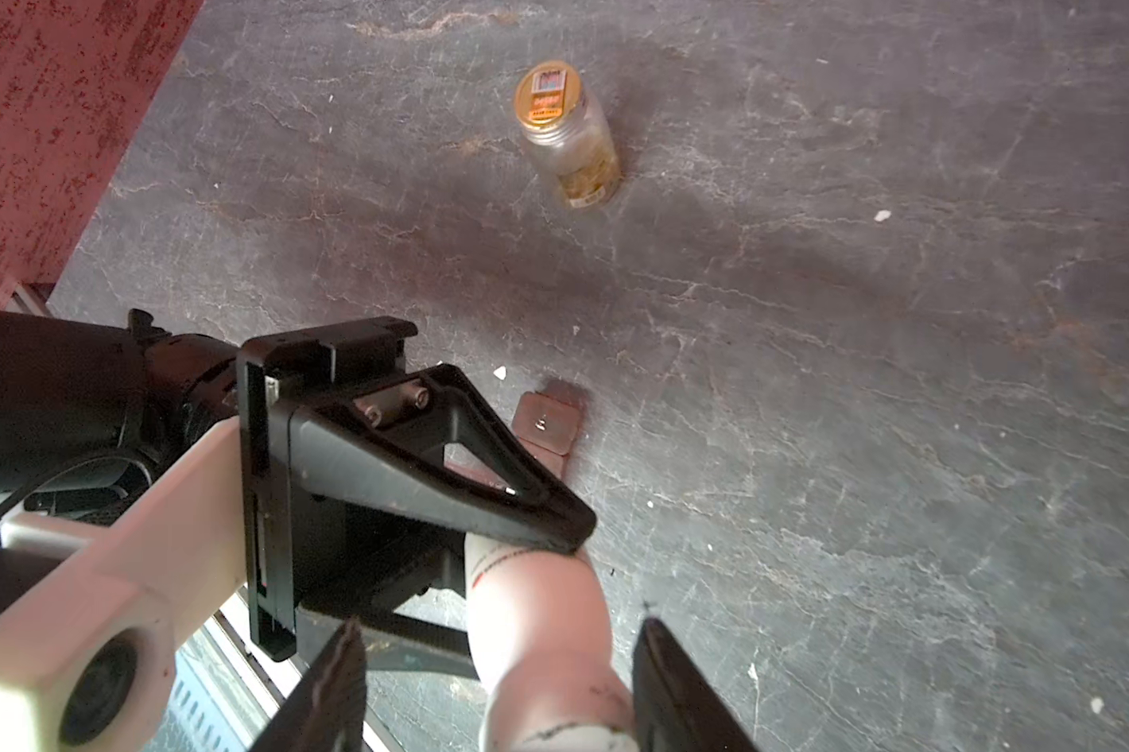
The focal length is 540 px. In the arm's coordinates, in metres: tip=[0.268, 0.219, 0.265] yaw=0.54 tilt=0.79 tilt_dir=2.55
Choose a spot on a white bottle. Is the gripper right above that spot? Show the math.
White bottle: pixel (559, 745)
Where the gripper would land: (522, 631)
Error right in the image ≈ 0.013 m
Error up in the image ≈ -0.012 m
Image right, in the arm's axes = (cos(yaw), sin(yaw)) = (cos(0.54), sin(0.54)) = (0.858, 0.514)
Image up, in the arm's axes = (-sin(yaw), cos(yaw)) = (-0.514, 0.858)
Move = error right × image right + error up × image up = 0.013 × (0.858, 0.514) + (-0.012) × (-0.514, 0.858) = (0.017, -0.004) m
Target = tip + move = (0.268, 0.219) + (0.017, -0.004) = (0.285, 0.215) m
Distance to move = √(0.017² + (-0.004)²) = 0.017 m
Lined up (within 0.02 m)? 0.017 < 0.02, so yes
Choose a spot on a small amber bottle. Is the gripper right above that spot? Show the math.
Small amber bottle: pixel (559, 115)
Where the gripper would land: (522, 631)
Error right in the image ≈ -0.021 m (measured in the arm's xy plane; from this camera angle, the point appears right of the landing spot)
Error up in the image ≈ 0.205 m
Image right, in the arm's axes = (cos(yaw), sin(yaw)) = (cos(0.54), sin(0.54)) = (0.858, 0.514)
Image up, in the arm's axes = (-sin(yaw), cos(yaw)) = (-0.514, 0.858)
Move = error right × image right + error up × image up = -0.021 × (0.858, 0.514) + 0.205 × (-0.514, 0.858) = (-0.123, 0.165) m
Target = tip + move = (0.268, 0.219) + (-0.123, 0.165) = (0.145, 0.384) m
Distance to move = √((-0.123)² + 0.165²) = 0.206 m
Lined up (within 0.02 m)? 0.206 ≥ 0.02, so no
